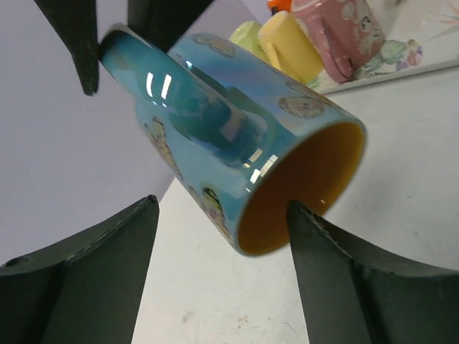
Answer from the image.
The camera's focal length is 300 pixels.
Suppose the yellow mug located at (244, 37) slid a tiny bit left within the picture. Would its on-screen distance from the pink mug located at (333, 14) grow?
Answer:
Yes
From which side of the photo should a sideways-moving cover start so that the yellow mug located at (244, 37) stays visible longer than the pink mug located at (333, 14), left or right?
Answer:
Right
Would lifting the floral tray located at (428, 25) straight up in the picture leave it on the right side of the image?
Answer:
Yes
